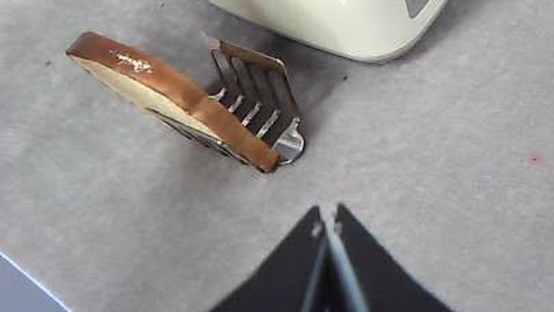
How far are the gripper fingertips from the dark brown crust located at <93, 48>, in cm? Return JSON.
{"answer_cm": 28.5}
